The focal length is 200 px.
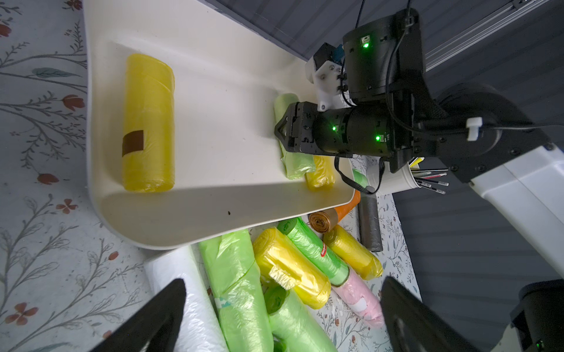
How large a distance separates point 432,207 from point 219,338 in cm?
71.1

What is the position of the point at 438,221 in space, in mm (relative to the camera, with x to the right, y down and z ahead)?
(498, 137, 626)

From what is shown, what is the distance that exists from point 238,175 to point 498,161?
27.4 cm

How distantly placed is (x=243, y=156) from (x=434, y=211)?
2.147 feet

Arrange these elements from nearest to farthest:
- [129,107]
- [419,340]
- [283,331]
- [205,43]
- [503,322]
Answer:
[419,340]
[129,107]
[283,331]
[205,43]
[503,322]

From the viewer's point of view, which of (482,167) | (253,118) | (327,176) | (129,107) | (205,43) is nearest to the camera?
(482,167)

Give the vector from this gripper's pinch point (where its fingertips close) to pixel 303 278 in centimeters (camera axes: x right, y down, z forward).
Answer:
(3.0, 8.1, 17.5)

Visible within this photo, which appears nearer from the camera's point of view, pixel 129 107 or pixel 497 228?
pixel 129 107

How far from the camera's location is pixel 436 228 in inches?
24.76

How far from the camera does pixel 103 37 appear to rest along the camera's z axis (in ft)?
0.726

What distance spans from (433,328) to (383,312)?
0.108 feet

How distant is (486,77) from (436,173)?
297mm

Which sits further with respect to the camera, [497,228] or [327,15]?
[497,228]

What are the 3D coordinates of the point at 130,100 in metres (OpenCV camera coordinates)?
(-0.150, -0.070, 0.196)

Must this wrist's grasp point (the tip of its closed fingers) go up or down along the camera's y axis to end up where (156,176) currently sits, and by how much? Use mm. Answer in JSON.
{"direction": "up", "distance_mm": 50}

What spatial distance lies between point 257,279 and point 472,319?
0.717 m

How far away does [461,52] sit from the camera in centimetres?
59.6

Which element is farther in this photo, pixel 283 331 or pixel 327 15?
pixel 327 15

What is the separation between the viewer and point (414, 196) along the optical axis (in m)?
0.677

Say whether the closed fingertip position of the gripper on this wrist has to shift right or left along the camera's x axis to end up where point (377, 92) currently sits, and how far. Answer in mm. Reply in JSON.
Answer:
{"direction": "right", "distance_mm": 90}

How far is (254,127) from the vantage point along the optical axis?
338 millimetres

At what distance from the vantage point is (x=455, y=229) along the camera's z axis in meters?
0.594

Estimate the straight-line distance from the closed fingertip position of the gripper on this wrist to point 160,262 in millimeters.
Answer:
133

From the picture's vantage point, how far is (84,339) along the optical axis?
6.33 inches

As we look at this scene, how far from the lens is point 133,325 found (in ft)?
0.218

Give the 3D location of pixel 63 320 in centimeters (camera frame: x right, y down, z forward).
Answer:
(-17.3, 10.7, 15.6)

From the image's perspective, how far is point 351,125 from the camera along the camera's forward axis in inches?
8.60
